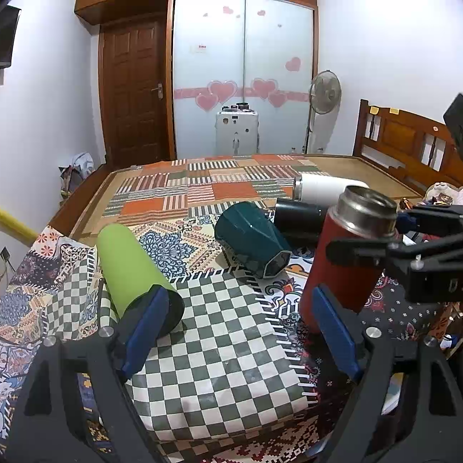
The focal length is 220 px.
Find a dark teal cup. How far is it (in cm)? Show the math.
Pixel: (252, 242)
Endpoints: (225, 210), (281, 270)
Span in the image = √((281 − 225)² + (270 − 210)²) = 82 px
True span ≈ 10.3 cm
Distance from the camera = focal length × true span ÷ span in the image = 220 × 10.3 ÷ 82 = 27.6 cm
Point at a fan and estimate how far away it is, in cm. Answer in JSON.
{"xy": [323, 92], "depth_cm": 155.0}
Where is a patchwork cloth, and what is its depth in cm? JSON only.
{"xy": [225, 356], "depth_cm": 18.3}
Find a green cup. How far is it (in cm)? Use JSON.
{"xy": [133, 270], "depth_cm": 19.6}
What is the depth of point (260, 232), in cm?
25.6
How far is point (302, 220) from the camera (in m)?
0.296
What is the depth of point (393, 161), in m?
1.275
